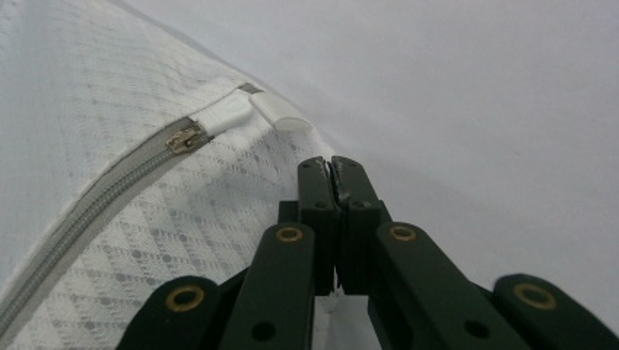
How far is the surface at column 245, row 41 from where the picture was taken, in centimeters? 14.7
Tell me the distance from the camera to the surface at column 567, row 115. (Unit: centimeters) 11.3
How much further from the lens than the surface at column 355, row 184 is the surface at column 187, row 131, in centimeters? 5.1
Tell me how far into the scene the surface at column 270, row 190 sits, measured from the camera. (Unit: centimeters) 13.9
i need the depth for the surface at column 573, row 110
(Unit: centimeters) 11.3
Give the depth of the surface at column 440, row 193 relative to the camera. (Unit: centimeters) 11.1
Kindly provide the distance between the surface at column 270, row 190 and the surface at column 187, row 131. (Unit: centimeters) 4.5
